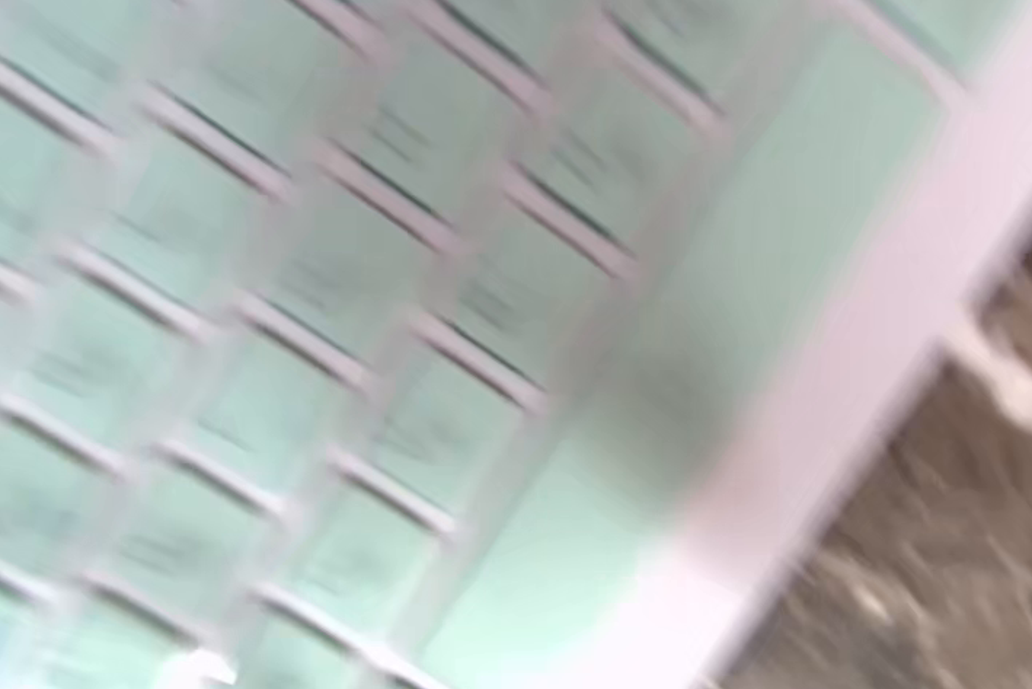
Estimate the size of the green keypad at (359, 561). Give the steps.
Actual size ≈ 1.5 cm
Endpoints: (326, 617), (393, 506)
Size in pixels = √((393 - 326)² + (617 - 506)²) = 130 px
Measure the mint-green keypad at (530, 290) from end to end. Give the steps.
Actual size ≈ 1.5 cm
Endpoints: (489, 353), (564, 240)
Size in pixels = √((564 - 489)² + (353 - 240)²) = 136 px
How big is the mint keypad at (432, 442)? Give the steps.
Actual size ≈ 1.5 cm
Endpoints: (403, 486), (476, 378)
Size in pixels = √((476 - 403)² + (486 - 378)²) = 130 px
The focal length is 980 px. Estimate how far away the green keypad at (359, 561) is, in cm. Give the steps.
Depth = focal length · actual size / size in pixels = 980 · 1.5 / 130 = 11.3 cm
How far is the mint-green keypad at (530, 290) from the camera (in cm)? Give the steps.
Depth = focal length · actual size / size in pixels = 980 · 1.5 / 136 = 10.8 cm
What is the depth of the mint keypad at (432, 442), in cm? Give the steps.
Depth = focal length · actual size / size in pixels = 980 · 1.5 / 130 = 11.3 cm
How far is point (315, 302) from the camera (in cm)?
11.1
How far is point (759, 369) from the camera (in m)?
0.116
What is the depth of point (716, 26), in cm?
10.7
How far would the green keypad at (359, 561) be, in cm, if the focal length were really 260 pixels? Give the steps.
Depth = focal length · actual size / size in pixels = 260 · 1.5 / 130 = 3.0 cm
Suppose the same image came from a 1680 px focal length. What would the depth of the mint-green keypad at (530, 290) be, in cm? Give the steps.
Depth = focal length · actual size / size in pixels = 1680 · 1.5 / 136 = 18.5 cm
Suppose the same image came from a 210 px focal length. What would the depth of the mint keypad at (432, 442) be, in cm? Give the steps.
Depth = focal length · actual size / size in pixels = 210 · 1.5 / 130 = 2.4 cm
